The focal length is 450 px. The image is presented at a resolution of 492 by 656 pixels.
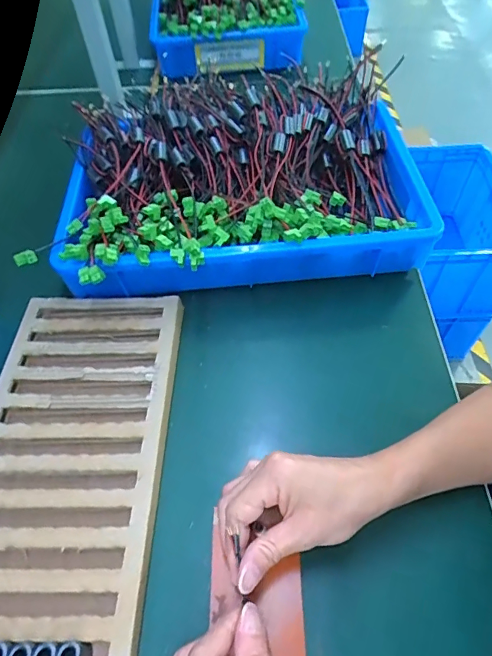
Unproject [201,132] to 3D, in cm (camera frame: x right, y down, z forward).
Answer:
(-5.4, -23.9, 54.8)

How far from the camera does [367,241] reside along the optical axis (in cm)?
47.7

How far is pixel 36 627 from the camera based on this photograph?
0.338 meters

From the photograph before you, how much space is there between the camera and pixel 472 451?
35.3 cm

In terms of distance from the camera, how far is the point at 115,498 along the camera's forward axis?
1.278 ft

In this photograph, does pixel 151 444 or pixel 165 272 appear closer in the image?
pixel 151 444

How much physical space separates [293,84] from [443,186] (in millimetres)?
740

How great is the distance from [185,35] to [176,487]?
716 mm

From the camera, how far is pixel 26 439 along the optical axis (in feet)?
1.396

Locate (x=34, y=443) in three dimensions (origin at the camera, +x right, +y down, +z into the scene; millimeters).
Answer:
(-200, 110, 427)

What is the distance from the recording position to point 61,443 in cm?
42.5

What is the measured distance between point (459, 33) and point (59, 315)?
1.860 metres

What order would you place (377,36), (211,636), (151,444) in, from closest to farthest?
(211,636), (151,444), (377,36)

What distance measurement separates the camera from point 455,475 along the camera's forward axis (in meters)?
0.356

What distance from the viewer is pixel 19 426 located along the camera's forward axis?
0.431 metres

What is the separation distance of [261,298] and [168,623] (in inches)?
12.90

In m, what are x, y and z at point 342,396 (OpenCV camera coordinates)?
(0.101, 0.072, 0.467)

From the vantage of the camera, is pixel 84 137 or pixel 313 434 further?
pixel 84 137

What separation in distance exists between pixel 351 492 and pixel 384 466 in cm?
3.7

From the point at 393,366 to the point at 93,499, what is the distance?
0.321 meters

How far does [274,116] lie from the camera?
55.2 centimetres

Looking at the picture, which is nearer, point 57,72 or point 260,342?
point 260,342

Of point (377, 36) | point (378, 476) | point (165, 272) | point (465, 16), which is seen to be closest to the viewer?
point (378, 476)
